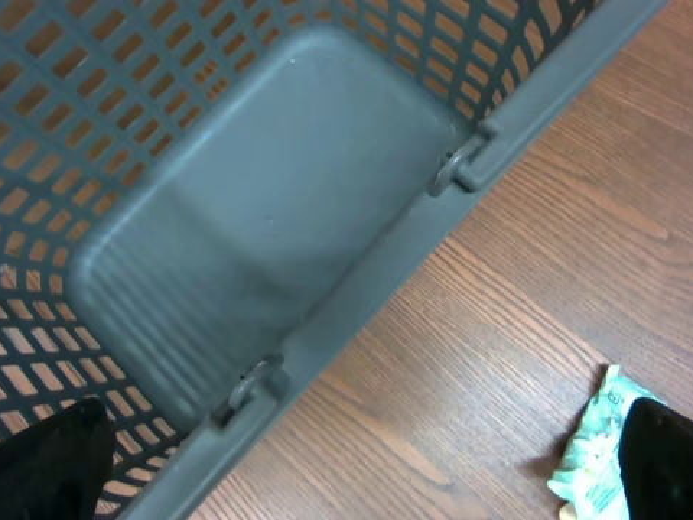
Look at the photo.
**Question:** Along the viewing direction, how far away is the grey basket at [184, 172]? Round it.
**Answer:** The camera is separated from the grey basket by 0.45 m.

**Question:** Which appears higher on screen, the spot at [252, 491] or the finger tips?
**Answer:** The finger tips are higher in the photo.

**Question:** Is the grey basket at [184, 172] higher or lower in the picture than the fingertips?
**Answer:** In the picture, the grey basket at [184, 172] appears higher than the fingertips.

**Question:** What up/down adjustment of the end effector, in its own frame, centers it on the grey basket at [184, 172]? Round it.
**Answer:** In the tool frame, the vertical correction needed to align with the grey basket at [184, 172] is 0.05 m down.

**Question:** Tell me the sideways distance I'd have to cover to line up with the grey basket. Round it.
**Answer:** The side offset from the fingertips to the grey basket works out to 0.16 m left.

